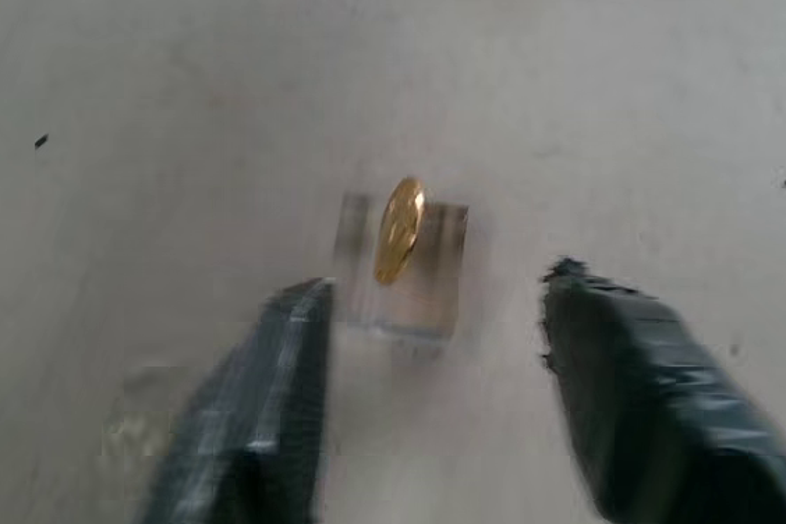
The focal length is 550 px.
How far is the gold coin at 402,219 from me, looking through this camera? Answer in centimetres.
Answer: 12.4 cm.
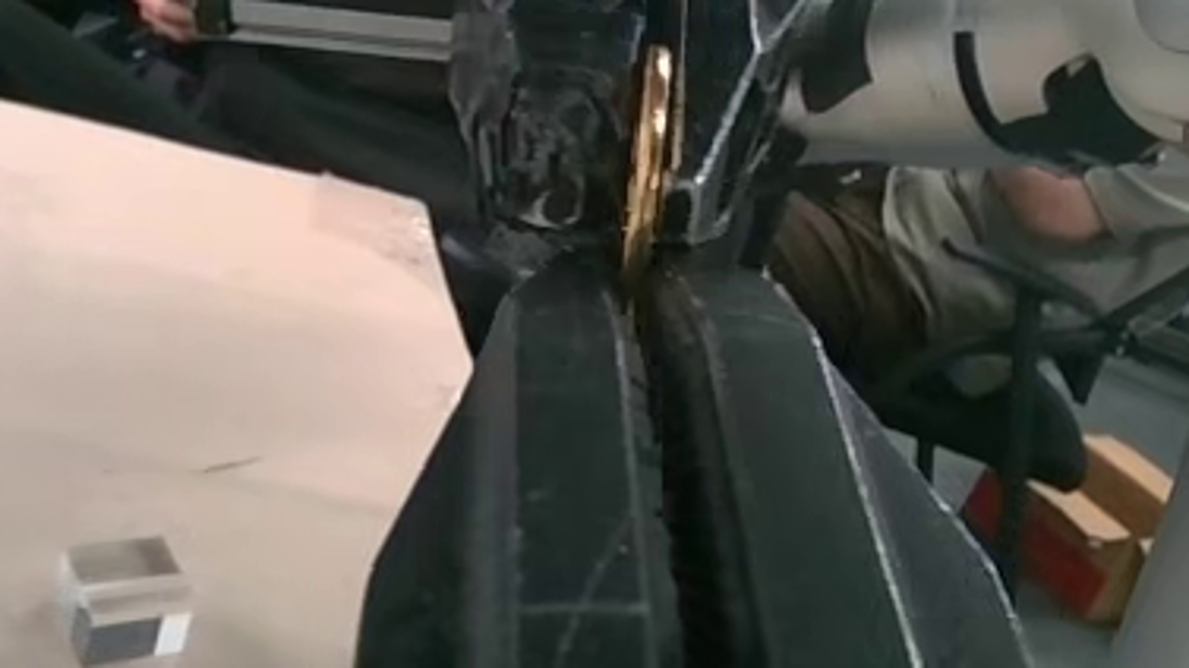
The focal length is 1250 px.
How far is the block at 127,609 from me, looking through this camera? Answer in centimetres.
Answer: 32.9 cm.
